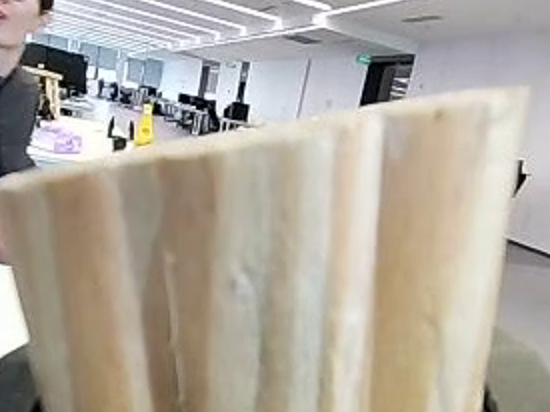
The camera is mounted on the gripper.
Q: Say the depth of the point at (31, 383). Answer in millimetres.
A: 68 millimetres
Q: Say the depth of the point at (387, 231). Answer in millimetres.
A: 59 millimetres
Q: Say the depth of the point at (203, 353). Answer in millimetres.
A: 59 millimetres
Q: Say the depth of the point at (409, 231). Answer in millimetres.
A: 59 millimetres
